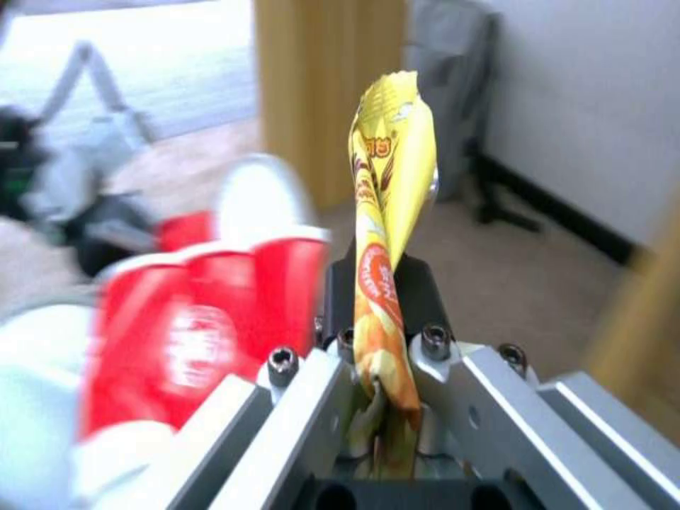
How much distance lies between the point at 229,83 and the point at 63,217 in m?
1.507

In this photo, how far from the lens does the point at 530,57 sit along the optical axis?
88.7 cm

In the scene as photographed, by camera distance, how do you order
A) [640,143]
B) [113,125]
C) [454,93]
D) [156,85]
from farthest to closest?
[156,85] > [454,93] > [640,143] > [113,125]

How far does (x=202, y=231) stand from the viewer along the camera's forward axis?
23.7 centimetres

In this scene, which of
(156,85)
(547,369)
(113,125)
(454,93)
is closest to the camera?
(113,125)

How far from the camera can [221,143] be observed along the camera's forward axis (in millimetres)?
1204

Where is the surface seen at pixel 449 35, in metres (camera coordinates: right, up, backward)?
(0.291, 0.444, -0.916)

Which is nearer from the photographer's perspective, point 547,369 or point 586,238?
point 547,369

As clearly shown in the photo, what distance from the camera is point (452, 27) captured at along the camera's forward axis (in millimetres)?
914

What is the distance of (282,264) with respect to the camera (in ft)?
0.622

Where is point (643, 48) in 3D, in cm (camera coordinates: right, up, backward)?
(61.5, 31.7, -69.3)

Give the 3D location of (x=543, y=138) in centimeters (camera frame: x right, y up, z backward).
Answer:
(53.7, 23.4, -90.6)

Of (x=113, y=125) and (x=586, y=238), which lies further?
(x=586, y=238)

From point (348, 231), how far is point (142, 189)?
62.9cm

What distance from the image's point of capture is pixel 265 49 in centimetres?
68.0

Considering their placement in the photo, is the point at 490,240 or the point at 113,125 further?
the point at 490,240

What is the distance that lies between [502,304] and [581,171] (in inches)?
14.62

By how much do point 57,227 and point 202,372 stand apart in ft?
0.549

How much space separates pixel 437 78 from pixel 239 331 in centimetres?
89.0

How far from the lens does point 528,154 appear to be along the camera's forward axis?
95.4 cm

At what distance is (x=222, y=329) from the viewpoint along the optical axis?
186 millimetres

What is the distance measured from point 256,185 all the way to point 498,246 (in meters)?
0.750

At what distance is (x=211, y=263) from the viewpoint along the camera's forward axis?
0.650ft
